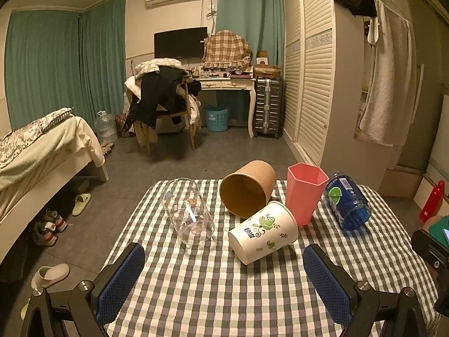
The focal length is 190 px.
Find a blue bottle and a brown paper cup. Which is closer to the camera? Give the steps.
Blue bottle: at (346, 199), depth ~ 28.4 cm
Brown paper cup: at (245, 191), depth ~ 37.4 cm
Depths: 28.4 < 37.4
Closer: blue bottle
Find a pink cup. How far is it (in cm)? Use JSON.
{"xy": [299, 199], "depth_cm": 28.2}
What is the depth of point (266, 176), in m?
0.319
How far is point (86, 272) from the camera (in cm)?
70.5
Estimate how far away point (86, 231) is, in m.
0.926
